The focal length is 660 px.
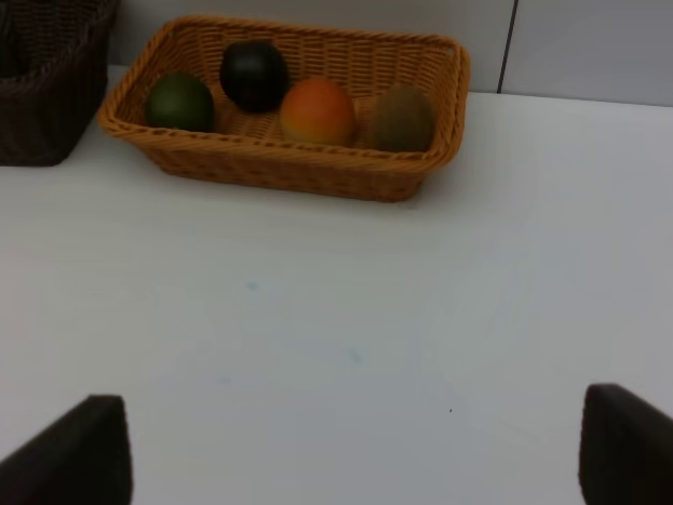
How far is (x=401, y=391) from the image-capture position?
0.428 metres

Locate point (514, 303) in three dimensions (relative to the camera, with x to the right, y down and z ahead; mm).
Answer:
(129, 37, 477)

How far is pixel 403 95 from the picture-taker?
0.551m

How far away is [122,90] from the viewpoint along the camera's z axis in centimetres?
56.2

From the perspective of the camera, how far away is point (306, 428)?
1.347ft

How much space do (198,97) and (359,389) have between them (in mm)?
298

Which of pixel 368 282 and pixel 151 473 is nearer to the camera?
pixel 151 473

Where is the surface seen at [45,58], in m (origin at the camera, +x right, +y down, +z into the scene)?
(-0.299, -0.199, 0.686)

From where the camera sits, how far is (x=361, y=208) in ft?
1.804

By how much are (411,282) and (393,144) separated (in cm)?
12.1

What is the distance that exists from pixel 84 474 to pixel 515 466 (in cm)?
34.3

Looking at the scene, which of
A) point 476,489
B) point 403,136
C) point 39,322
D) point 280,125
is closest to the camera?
point 476,489

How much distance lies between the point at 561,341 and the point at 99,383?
1.021 feet

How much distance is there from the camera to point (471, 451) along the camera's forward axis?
1.309 ft

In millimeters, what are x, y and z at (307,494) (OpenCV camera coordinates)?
(-17, 140, 381)

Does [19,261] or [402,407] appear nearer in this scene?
[402,407]

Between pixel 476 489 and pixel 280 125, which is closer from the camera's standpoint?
pixel 476 489

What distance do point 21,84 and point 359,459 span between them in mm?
381

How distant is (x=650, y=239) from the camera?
519 millimetres

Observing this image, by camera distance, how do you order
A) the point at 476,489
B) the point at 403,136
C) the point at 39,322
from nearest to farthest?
the point at 476,489, the point at 39,322, the point at 403,136

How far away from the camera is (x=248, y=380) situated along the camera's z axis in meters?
0.436

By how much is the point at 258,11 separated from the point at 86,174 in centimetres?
23.7

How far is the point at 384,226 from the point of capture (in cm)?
53.4
